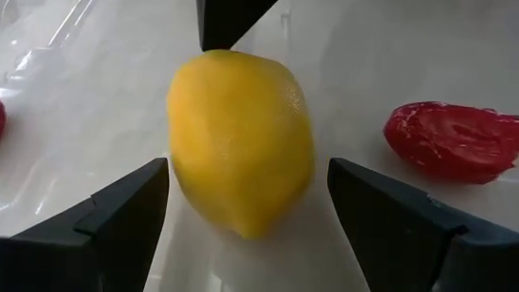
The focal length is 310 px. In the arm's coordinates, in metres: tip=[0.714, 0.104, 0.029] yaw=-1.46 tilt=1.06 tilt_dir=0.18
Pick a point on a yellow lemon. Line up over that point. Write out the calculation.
Yellow lemon: at (238, 139)
Spot straight below the gripper: (250, 177)
Offset right in the picture ≈ -0.002 m
Offset up in the picture ≈ -0.003 m
Picture right, in the arm's axes = (cos(yaw), sin(yaw)) = (cos(-1.46), sin(-1.46)) = (0.111, -0.994)
Picture up, in the arm's axes = (-sin(yaw), cos(yaw)) = (0.994, 0.111)
Move = offset right × picture right + offset up × picture up = -0.002 × (0.111, -0.994) + (-0.003) × (0.994, 0.111) = (-0.003, 0.002) m
Target = tip + move = (0.714, 0.104) + (-0.003, 0.002) = (0.711, 0.106) m
Distance to move = √((-0.003)² + 0.002²) = 0.004 m
Lined up before the move (within 0.02 m)? 0.004 < 0.02, so yes
